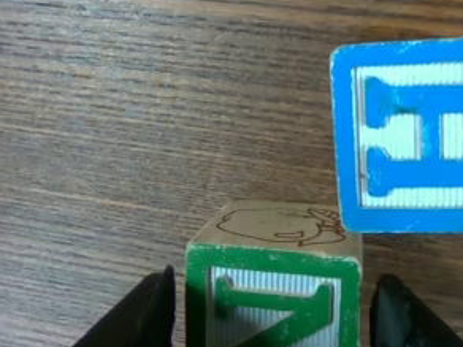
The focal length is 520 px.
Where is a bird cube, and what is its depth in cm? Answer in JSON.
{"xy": [275, 254], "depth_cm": 8.0}
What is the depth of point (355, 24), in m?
0.109
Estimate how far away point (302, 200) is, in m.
0.114
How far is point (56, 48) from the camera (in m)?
0.121
